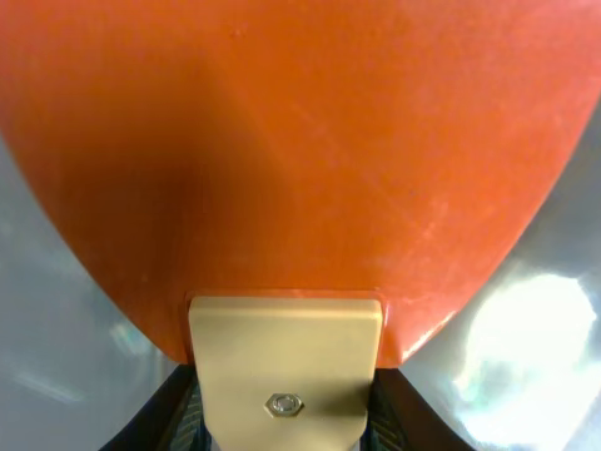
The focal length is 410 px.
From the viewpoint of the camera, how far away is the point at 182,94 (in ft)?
0.207

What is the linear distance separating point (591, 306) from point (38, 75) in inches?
6.64

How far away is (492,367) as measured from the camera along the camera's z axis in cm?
15.5

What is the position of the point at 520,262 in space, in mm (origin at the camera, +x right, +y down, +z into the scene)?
(73, 12, 136)

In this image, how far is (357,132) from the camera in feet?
0.214

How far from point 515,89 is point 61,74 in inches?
2.89

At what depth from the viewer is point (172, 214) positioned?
0.232ft

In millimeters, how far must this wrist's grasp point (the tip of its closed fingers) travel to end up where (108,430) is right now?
158

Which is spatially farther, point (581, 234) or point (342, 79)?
point (581, 234)

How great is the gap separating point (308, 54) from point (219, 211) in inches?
1.14

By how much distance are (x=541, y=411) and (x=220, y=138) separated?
0.548 ft

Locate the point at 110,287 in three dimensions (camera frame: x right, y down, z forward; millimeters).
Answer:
(-37, 12, 78)

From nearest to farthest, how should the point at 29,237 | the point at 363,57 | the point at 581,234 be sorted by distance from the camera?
the point at 363,57 < the point at 581,234 < the point at 29,237

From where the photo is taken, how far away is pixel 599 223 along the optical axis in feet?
0.420

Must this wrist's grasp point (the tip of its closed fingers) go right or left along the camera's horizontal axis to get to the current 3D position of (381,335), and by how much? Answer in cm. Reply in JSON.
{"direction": "right", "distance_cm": 1.9}

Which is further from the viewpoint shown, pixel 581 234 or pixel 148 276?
pixel 581 234

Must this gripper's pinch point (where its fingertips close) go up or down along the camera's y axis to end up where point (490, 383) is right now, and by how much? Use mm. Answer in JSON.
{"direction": "down", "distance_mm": 27}

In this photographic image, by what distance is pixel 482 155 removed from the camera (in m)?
0.070

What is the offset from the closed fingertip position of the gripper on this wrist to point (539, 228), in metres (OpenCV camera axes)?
(0.080, -0.033, 0.036)

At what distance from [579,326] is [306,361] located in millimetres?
118

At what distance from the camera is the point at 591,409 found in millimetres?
156

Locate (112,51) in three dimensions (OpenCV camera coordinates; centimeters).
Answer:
(-2.9, -2.7, 6.2)

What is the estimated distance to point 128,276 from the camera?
0.076 m

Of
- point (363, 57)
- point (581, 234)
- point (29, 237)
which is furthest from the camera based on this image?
point (29, 237)

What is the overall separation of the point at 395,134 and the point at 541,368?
13.2 centimetres

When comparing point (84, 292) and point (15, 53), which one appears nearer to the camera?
point (15, 53)

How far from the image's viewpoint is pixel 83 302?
0.170m
